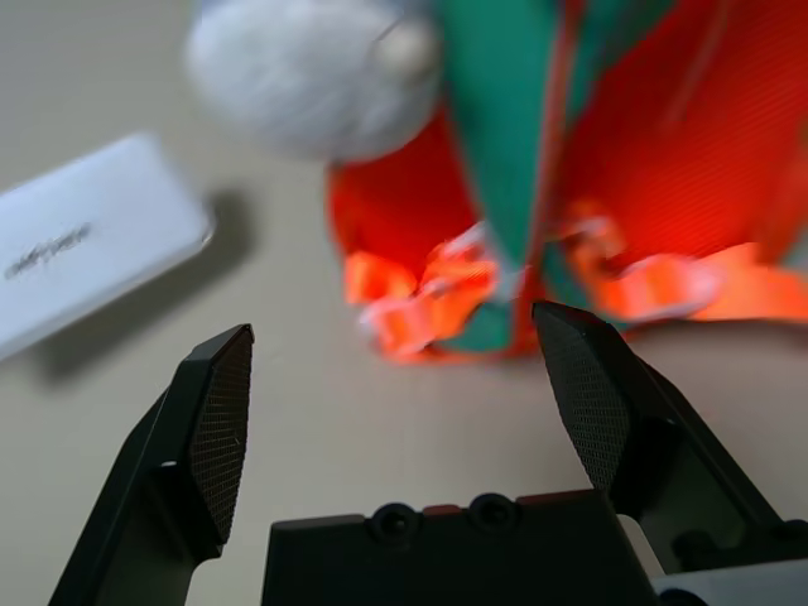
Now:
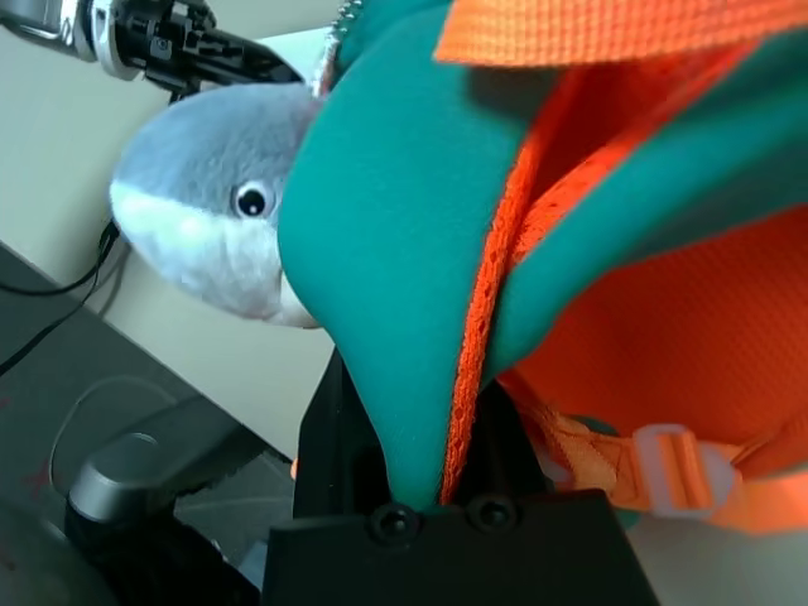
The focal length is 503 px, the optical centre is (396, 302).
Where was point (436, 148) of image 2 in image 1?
out of view
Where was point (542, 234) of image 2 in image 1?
moved
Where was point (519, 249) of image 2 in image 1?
moved
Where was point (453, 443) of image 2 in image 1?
moved
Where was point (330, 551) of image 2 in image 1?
on the gripper
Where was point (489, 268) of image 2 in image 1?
moved
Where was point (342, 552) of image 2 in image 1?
on the gripper
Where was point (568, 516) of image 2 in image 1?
on the gripper
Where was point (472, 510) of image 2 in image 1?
on the gripper
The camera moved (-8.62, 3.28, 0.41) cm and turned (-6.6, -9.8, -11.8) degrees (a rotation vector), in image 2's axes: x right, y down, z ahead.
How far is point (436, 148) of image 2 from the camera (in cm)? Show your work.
In image 1: out of view, so can't triangulate
Depth ≈ 6.9 cm
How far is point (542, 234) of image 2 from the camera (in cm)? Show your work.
In image 1: it moved, so can't triangulate
Depth ≈ 6.8 cm
